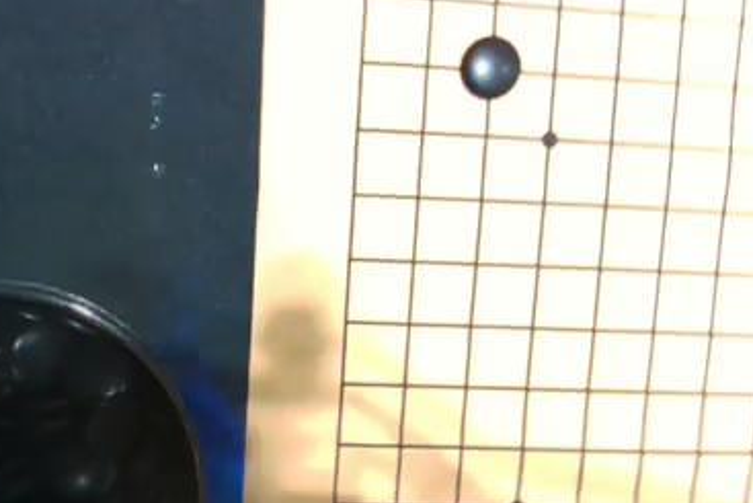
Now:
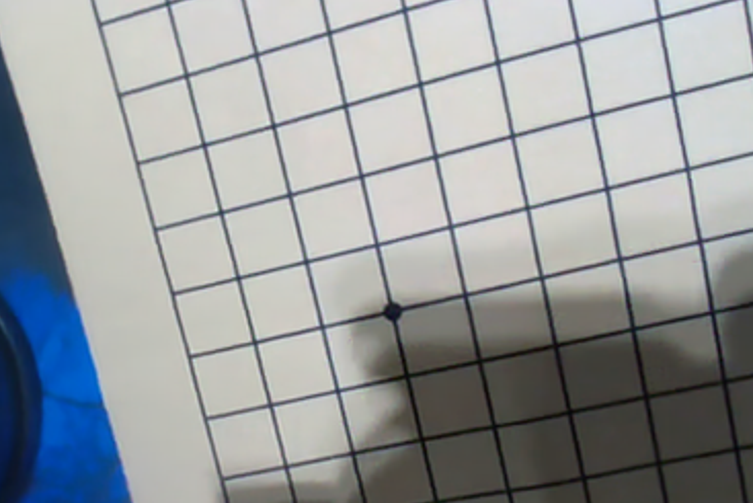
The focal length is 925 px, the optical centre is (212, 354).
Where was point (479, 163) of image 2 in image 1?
[616, 405]
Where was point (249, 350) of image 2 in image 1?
out of view
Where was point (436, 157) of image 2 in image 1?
[586, 390]
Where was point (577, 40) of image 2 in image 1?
[709, 333]
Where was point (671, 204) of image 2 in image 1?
[736, 475]
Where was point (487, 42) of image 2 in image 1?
[648, 313]
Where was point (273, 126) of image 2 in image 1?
[470, 326]
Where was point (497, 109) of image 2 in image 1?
[641, 368]
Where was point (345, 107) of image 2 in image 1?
[531, 330]
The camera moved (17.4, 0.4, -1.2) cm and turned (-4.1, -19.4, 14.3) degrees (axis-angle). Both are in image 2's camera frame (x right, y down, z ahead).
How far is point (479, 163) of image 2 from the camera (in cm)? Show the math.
Same point in image 1: (616, 405)
Lens distortion: small
Corrected for the turn = (616, 405) rotated by (4.1, 19.4, -14.3) degrees = (1064, 170)
Shift in x = 1064 - 479 = 585 px
Pixels from centre = 1064 - 212 = 852 px
Depth = (focal length · move right - pixels from centre · move ahead) / shift = (925 · 17.4 - 852 · (-1.2)) / 585 = (16095 - (-1022.4)) / 585 = 17117.4 / 585 = 29.3 cm
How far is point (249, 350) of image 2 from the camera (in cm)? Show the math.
Same point in image 1: out of view, so can't triangulate
Depth ≈ 31.7 cm
